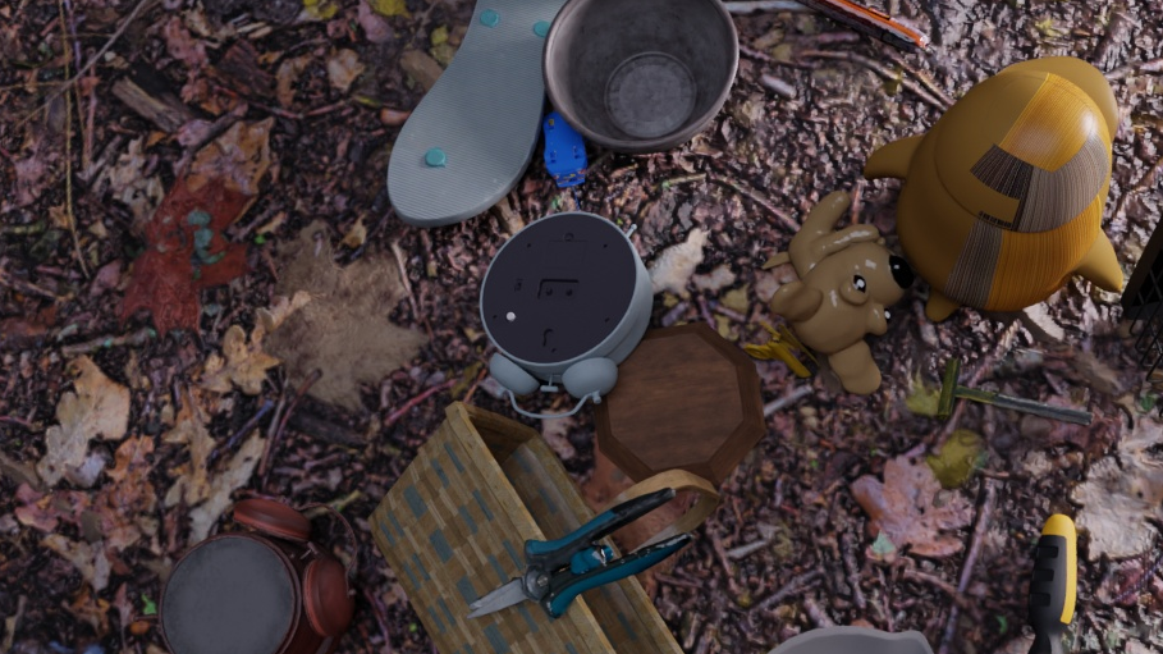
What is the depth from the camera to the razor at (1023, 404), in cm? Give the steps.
Edge pixels: (938, 400), (1090, 413)
Physical span across the view ≈ 10.8 cm
Apparent span = sqrt((1090 - 938)^2 + (413 - 400)^2) = 153 px
Focal length ≈ 1170 px
Depth = focal length * physical span / apparent span = 1170 * 10.8 / 153 = 82.6 cm
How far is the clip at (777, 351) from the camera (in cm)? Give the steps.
Edge pixels: (743, 346), (811, 376)
Physical span across the view ≈ 5.4 cm
Apparent span = sqrt((811 - 743)^2 + (376 - 346)^2) = 74 px
Depth = focal length * physical span / apparent span = 1170 * 5.4 / 74 = 85.4 cm
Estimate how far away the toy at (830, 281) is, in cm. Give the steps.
Edge pixels: (764, 264), (880, 386)
Physical span across the view ≈ 11.9 cm
Apparent span = sqrt((880 - 764)^2 + (386 - 264)^2) = 168 px
Depth = focal length * physical span / apparent span = 1170 * 11.9 / 168 = 82.9 cm
